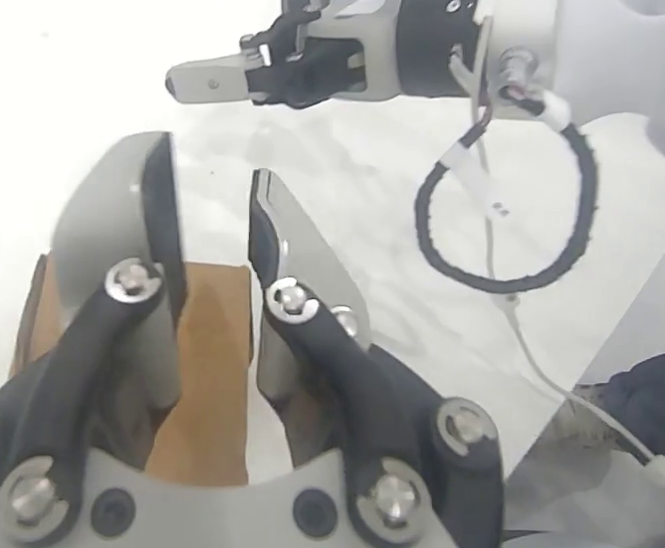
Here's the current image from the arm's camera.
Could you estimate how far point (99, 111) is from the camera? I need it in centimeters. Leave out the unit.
29.6
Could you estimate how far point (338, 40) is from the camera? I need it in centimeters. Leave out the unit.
20.6
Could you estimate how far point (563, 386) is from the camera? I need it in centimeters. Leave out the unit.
31.1
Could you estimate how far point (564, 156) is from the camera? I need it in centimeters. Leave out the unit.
41.1
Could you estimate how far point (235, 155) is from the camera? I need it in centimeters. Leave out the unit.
31.5
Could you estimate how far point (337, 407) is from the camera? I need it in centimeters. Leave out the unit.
8.2
